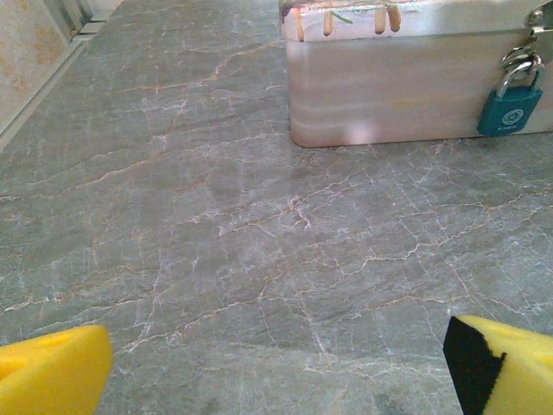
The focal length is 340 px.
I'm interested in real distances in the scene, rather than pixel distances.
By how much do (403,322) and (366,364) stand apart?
0.084ft

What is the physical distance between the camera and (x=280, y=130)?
23.5 cm

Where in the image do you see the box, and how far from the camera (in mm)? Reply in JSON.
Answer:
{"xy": [406, 82], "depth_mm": 183}

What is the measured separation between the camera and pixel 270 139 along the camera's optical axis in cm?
23.1

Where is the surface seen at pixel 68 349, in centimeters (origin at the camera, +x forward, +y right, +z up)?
(7.7, -4.6, -3.2)

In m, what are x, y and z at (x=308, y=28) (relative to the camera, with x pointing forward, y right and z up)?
(0.161, 0.017, 0.086)

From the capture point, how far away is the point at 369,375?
14.0 centimetres

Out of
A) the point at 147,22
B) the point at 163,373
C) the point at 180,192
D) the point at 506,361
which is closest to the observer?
the point at 506,361

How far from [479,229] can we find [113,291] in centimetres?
19.2

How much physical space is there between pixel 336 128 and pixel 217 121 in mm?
89

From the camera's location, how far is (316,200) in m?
0.197

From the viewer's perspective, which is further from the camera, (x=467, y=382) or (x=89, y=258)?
(x=89, y=258)

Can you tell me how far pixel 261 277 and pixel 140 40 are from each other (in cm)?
28.9

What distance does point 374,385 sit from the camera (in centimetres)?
13.8

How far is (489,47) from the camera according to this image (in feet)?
0.545

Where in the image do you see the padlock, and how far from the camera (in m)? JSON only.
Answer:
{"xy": [510, 105], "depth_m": 0.182}

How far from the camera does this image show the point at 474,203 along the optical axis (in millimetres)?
185

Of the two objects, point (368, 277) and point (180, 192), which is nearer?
point (368, 277)

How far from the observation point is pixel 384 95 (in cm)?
19.0
